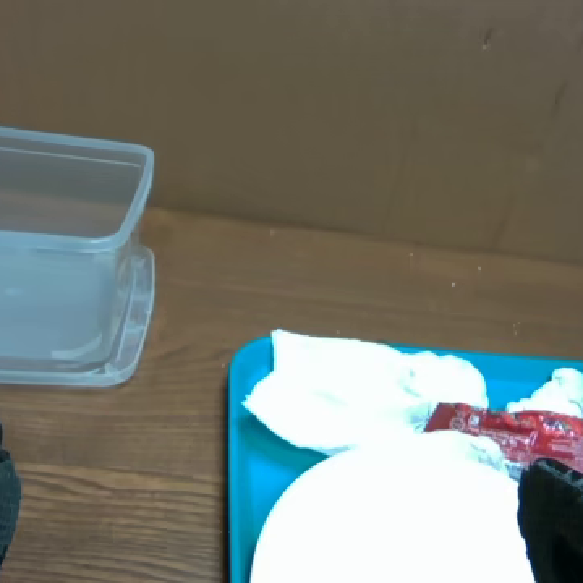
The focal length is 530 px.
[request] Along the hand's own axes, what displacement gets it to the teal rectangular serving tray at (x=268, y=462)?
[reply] 2 mm left; 151 mm down; 160 mm forward
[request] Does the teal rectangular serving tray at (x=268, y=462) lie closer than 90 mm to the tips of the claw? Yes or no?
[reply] No
